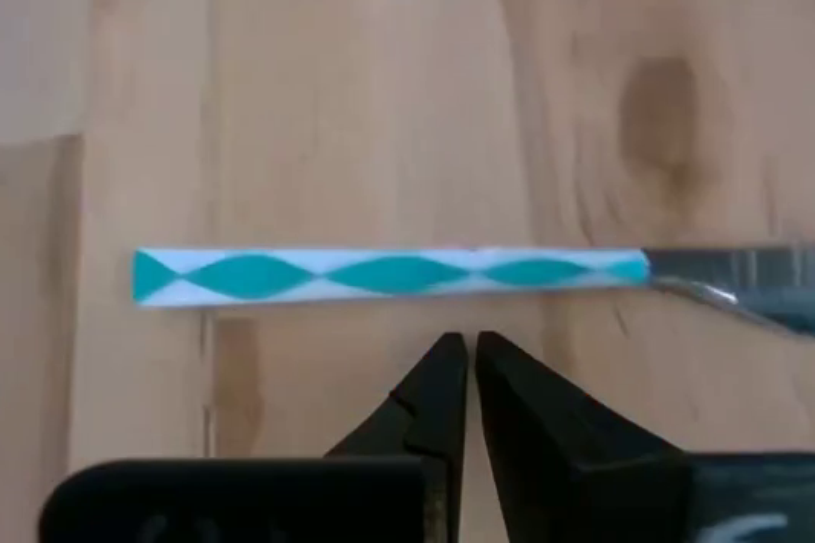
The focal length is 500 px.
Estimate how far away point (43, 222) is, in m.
0.14
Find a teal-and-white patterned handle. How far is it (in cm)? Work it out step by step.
Position in the image: (181, 276)
Opposite edges: (133, 277), (649, 277)
Size in pixels = 649 − 133 = 516 px
Actual size ≈ 12.4 cm
Distance from the camera = focal length × actual size ÷ size in pixels = 500 × 12.4 ÷ 516 = 12.0 cm
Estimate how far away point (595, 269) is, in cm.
10.5
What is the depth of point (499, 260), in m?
0.11
